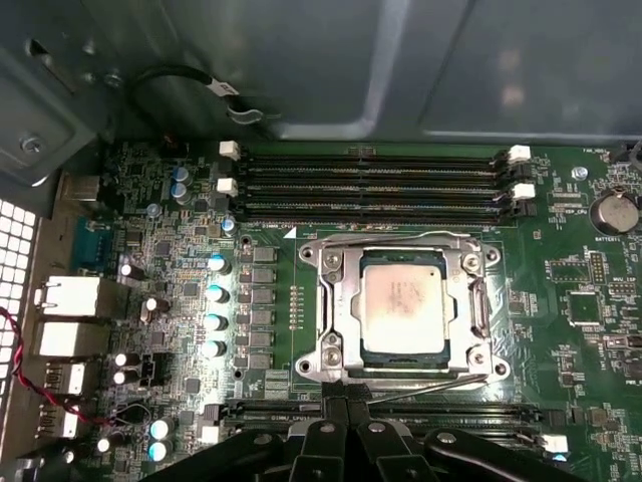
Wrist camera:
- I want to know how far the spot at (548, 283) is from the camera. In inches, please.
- about 7.9 inches
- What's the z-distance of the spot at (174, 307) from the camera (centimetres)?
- about 19.8 centimetres
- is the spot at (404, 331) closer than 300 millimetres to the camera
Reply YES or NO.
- YES
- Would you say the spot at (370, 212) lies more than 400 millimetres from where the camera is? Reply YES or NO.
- NO
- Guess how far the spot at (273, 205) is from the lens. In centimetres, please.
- about 21.0 centimetres
